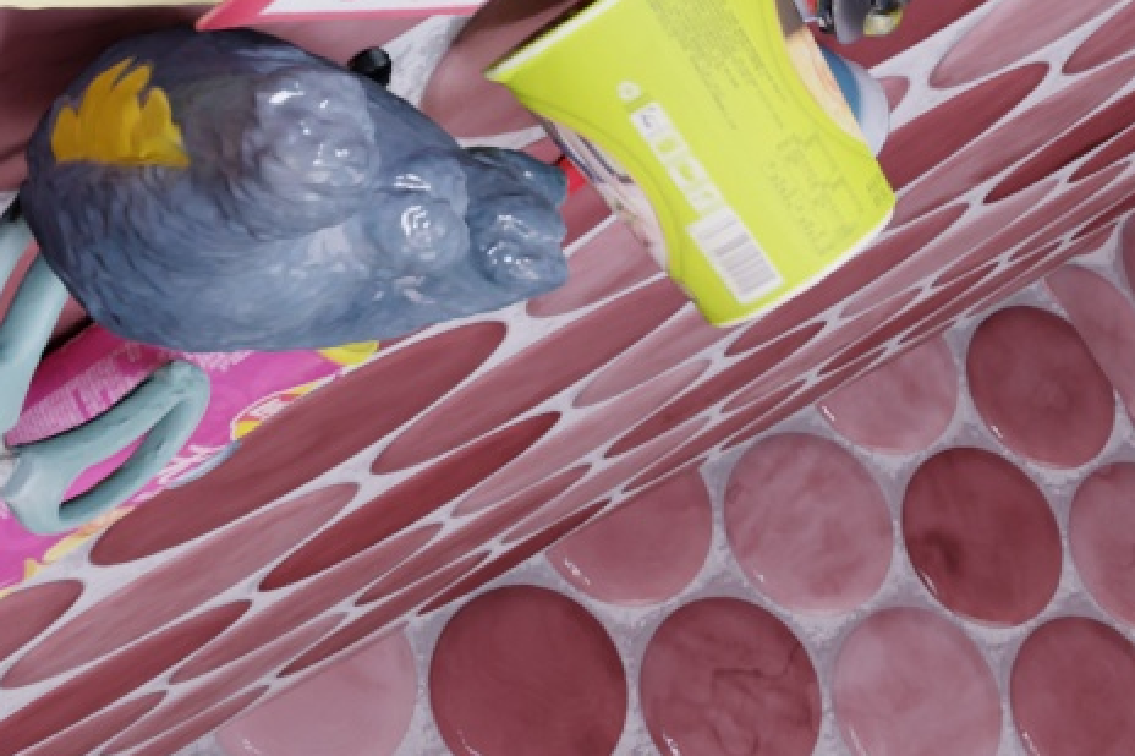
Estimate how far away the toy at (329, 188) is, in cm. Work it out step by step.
Edges: (19, 188), (565, 188)
Real size ≈ 15.4 cm
Apparent size = 565 − 19 = 546 px
Focal length ≈ 2240 px
Depth = focal length × real size ÷ apparent size = 2240 × 15.4 ÷ 546 = 63.2 cm
